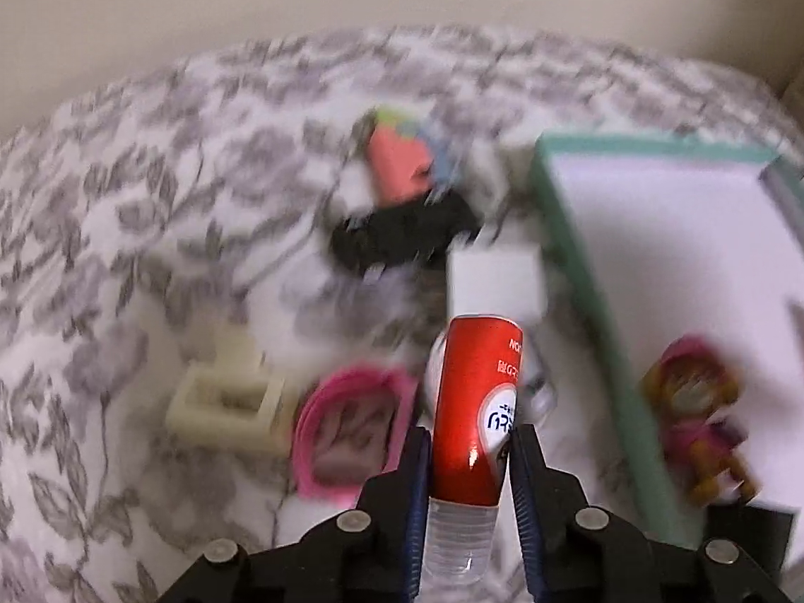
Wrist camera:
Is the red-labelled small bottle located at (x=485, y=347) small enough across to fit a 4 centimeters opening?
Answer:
yes
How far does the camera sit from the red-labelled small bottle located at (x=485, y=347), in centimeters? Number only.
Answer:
11.7
